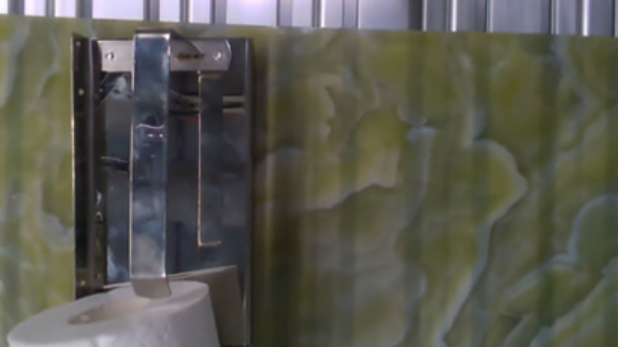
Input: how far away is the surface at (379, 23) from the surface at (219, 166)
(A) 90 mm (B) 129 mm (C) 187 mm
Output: (B) 129 mm
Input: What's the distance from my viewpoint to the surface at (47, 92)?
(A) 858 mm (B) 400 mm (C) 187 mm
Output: (B) 400 mm
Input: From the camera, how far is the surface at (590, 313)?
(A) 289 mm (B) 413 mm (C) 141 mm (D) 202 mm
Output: (B) 413 mm
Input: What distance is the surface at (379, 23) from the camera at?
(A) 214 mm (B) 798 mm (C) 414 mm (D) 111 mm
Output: (C) 414 mm
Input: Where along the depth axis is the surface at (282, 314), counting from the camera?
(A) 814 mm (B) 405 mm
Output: (B) 405 mm
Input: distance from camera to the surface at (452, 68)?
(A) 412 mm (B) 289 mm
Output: (A) 412 mm
